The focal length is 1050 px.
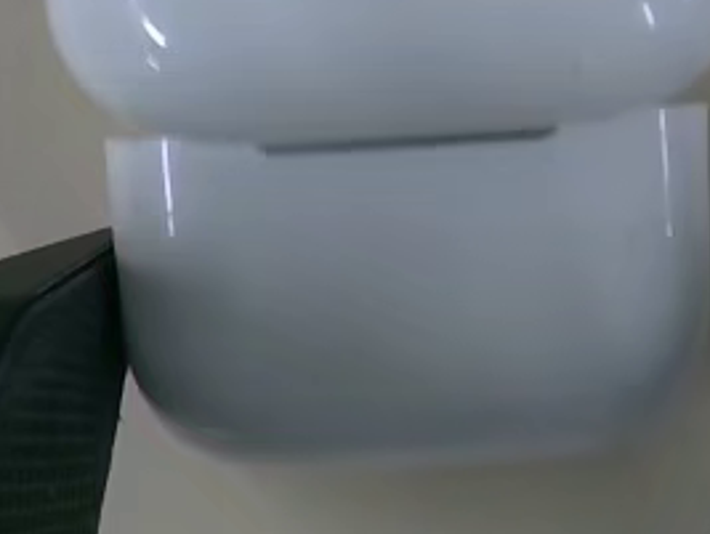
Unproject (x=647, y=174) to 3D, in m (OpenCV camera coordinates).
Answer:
(0.023, -0.007, 0.082)

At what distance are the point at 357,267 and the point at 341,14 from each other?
2.0cm

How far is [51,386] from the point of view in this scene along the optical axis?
3.06 inches

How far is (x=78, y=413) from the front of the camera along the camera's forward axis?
0.082m

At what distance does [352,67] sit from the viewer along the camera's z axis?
7.5cm

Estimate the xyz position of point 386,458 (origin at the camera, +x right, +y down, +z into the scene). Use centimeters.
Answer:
(0.3, 1.5, 8.8)

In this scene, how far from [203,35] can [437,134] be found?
0.063 ft

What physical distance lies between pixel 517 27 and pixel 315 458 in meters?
0.039

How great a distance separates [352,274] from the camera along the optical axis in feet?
0.273

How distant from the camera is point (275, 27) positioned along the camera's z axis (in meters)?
0.074

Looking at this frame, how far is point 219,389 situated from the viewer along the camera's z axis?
0.284 feet

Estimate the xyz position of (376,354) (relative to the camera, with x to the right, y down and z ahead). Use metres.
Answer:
(0.002, 0.007, 0.084)

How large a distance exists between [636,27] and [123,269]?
0.148 ft

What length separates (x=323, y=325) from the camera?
3.31 inches

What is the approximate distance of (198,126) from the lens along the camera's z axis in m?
0.079

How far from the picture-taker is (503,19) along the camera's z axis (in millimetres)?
72

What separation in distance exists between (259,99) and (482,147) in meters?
0.018
